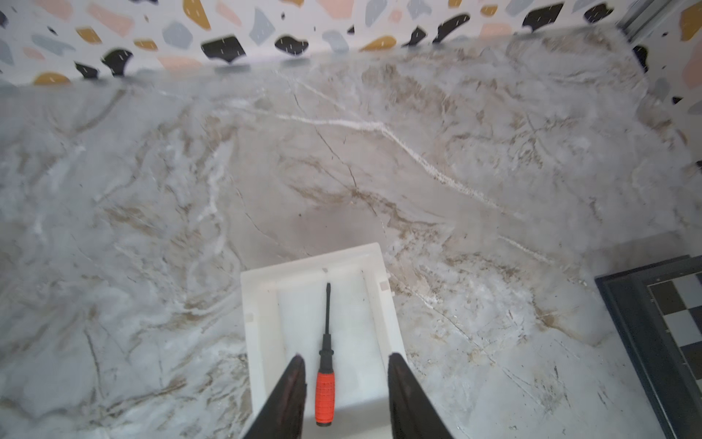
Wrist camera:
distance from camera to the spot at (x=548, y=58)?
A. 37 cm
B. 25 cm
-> A.
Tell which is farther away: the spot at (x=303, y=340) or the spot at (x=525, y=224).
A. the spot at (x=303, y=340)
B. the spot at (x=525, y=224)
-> B.
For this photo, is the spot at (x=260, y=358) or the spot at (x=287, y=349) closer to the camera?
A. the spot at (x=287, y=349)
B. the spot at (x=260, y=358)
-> B.
